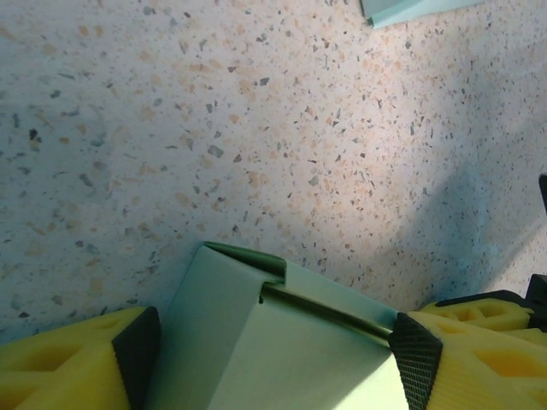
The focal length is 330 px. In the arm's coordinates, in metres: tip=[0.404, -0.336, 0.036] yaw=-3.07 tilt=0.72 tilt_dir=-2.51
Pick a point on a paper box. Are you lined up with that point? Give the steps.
Paper box: at (240, 349)
Where the gripper would land if lowered vertically: (277, 326)
Offset right in the image: about -0.022 m
Offset up in the image: about 0.008 m (measured in the arm's xy plane; from this camera angle, the point appears below the landing spot)
Image right, in the arm's axes = (cos(yaw), sin(yaw)) = (cos(-3.07), sin(-3.07)) = (-0.997, -0.072)
Image up, in the arm's axes = (-sin(yaw), cos(yaw)) = (0.072, -0.997)
Move = offset right * image right + offset up * image up = -0.022 * (-0.997, -0.072) + 0.008 * (0.072, -0.997) = (0.023, -0.006) m
Target = tip + move = (0.404, -0.336) + (0.023, -0.006) = (0.427, -0.342) m
Distance to move = sqrt(0.023^2 + (-0.006)^2) = 0.024 m
Lined up (within 0.02 m)? 0.024 >= 0.02, so no
